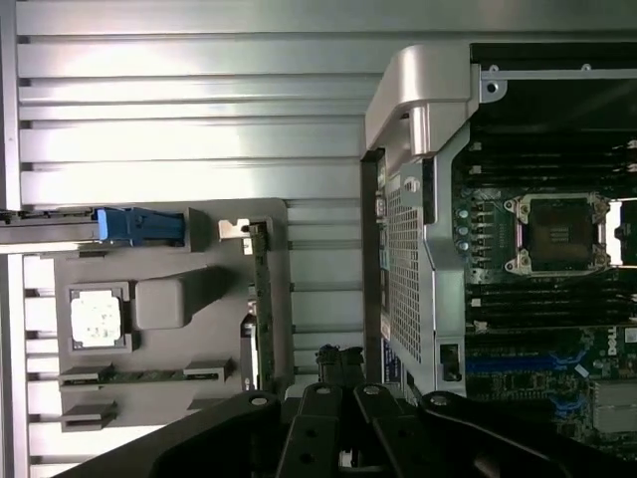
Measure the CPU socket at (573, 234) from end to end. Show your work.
Physical size ≈ 8.4 cm
Opposite edges: (515, 235), (605, 234)
Size in the image = √((605 - 515)² + (235 - 234)²) = 90 px
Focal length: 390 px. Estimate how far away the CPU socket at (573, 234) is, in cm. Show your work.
Distance = focal length × physical size / size in the image = 390 × 8.4 / 90 = 36.4 cm
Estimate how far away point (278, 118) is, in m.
0.37
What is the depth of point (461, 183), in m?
0.36
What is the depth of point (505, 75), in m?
0.21
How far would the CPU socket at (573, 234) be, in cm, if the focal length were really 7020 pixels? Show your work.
Distance = focal length × physical size / size in the image = 7020 × 8.4 / 90 = 655.2 cm
